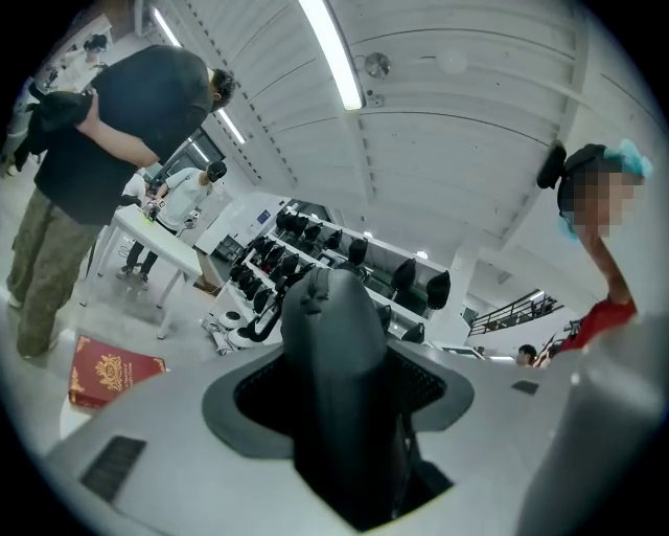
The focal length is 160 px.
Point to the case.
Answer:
[111, 374]

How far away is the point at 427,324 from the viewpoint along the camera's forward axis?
91.9cm

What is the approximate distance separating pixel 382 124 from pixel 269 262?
1.875 m

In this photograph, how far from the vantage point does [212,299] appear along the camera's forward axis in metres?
2.308

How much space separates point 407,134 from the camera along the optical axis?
1.249 m

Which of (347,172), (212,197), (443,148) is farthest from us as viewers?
(212,197)

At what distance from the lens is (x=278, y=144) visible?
95.53 inches

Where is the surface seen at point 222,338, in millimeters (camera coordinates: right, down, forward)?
(-1262, 787, 1382)

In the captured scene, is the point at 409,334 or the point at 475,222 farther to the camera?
the point at 475,222

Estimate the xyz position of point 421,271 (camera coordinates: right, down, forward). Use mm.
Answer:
(675, 48, 1205)

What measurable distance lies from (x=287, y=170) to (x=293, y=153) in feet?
1.924

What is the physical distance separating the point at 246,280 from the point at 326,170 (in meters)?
2.129

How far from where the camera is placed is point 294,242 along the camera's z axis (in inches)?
73.40

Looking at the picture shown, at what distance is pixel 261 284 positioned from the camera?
1.509 m

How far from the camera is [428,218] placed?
2026 millimetres

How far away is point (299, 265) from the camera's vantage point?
1.610 meters

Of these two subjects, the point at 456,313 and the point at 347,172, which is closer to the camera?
the point at 456,313

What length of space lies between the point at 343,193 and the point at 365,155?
3.378ft
